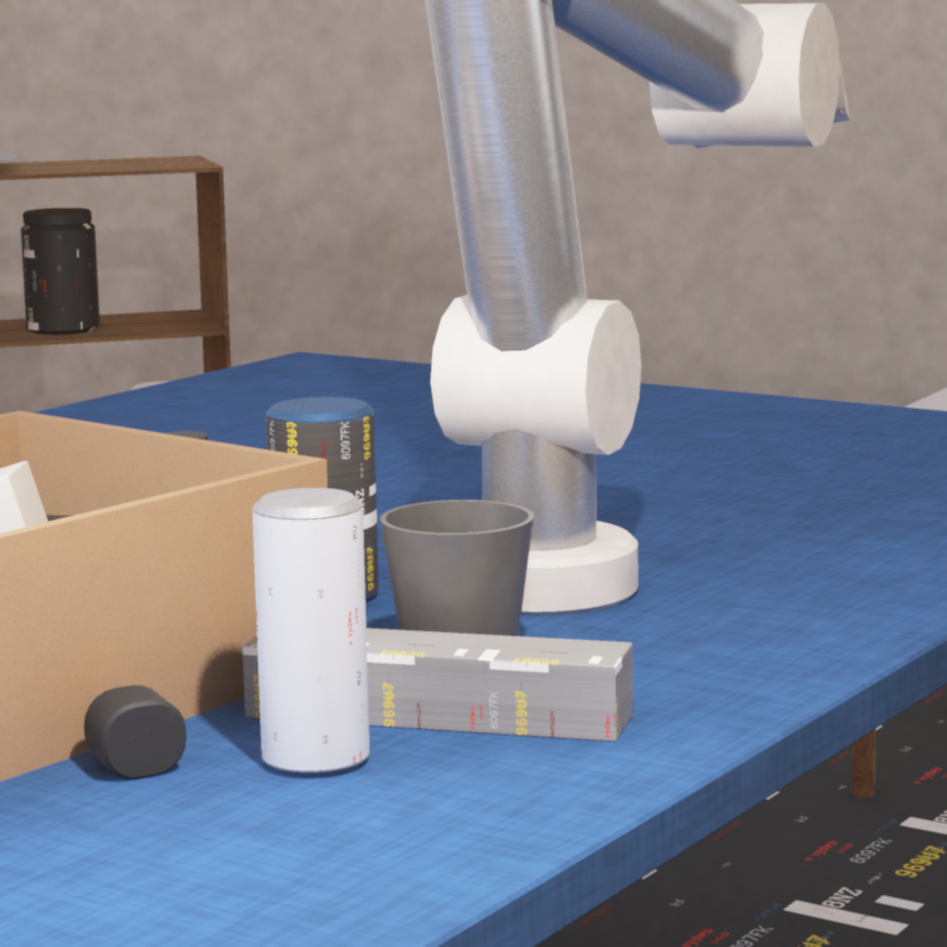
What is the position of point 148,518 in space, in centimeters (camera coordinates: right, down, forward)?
(-16.6, 2.3, 122.3)

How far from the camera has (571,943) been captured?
101.04 inches

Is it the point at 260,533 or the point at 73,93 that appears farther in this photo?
the point at 73,93

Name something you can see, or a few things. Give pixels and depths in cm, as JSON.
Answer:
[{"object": "can", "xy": [312, 631], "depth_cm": 114.6}, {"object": "cup", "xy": [458, 565], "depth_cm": 127.4}]

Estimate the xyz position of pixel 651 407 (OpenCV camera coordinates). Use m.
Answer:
(0.157, -0.058, 2.119)

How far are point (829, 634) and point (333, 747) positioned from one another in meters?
0.36

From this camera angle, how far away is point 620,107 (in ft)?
14.58

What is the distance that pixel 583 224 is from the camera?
4470 millimetres

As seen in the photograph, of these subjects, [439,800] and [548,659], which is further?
[548,659]

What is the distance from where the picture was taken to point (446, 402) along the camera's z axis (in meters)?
1.46

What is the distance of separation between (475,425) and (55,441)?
0.836 ft

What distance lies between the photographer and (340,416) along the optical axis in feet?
4.75

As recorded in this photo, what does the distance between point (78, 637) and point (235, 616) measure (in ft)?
0.36

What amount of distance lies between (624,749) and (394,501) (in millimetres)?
594

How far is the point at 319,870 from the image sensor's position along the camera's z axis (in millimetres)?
1045

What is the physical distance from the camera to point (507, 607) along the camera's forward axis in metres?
1.29

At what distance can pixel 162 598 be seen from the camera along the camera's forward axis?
1.24 m

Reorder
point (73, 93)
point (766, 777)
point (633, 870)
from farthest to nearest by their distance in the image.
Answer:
point (73, 93), point (766, 777), point (633, 870)
